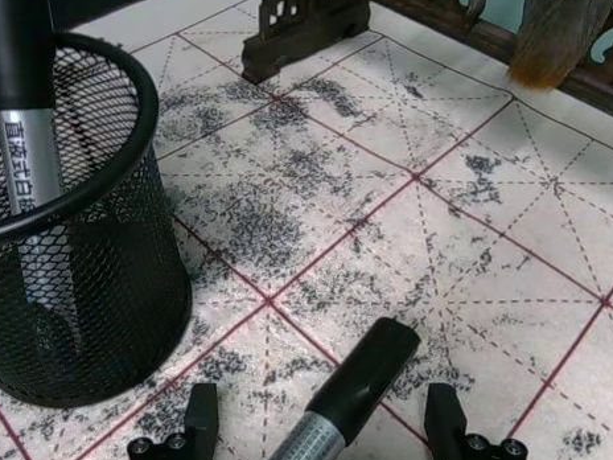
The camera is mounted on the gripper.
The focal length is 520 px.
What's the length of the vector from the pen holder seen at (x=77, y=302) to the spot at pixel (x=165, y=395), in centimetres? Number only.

5.9

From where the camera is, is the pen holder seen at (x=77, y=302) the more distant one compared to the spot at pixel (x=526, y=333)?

no

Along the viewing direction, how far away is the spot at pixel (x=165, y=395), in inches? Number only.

7.4

